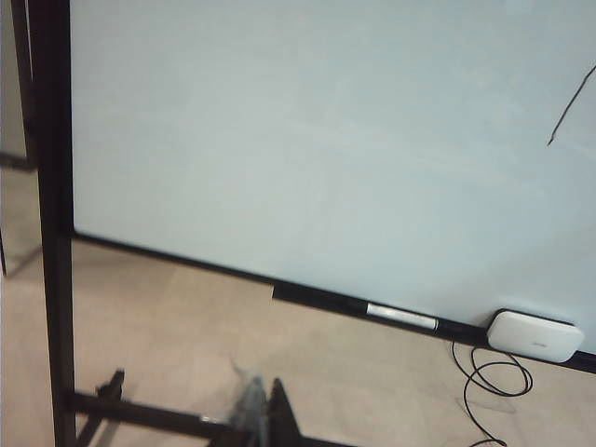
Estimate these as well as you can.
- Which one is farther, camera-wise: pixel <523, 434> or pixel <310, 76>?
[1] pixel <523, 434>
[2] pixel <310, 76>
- [1] pixel <523, 434>
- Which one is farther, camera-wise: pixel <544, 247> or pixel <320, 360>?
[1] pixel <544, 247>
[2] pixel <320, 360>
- [2] pixel <320, 360>
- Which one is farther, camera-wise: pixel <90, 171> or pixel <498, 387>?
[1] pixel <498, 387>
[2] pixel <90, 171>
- [1] pixel <498, 387>
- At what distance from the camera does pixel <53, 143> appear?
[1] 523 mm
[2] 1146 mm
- [1] 523 mm
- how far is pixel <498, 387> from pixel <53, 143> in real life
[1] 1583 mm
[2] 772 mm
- [1] 1583 mm
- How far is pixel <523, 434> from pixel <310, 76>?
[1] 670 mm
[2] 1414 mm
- [2] 1414 mm
